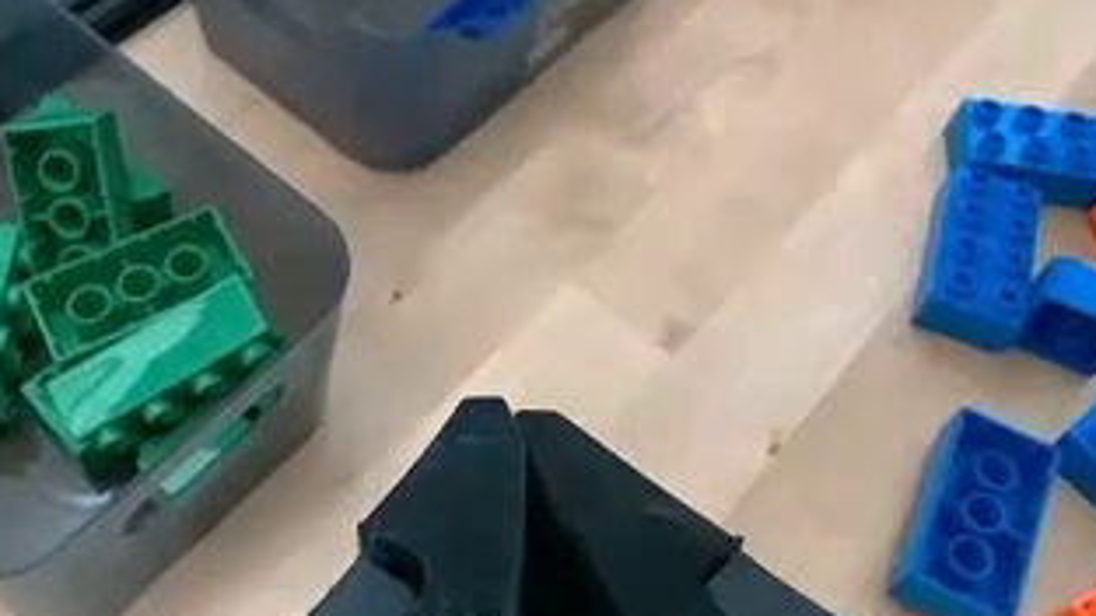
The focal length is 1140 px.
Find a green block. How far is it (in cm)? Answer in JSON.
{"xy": [120, 285], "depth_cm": 33.7}
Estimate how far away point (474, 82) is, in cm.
41.6
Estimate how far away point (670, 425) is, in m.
0.38
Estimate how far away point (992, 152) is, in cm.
42.4
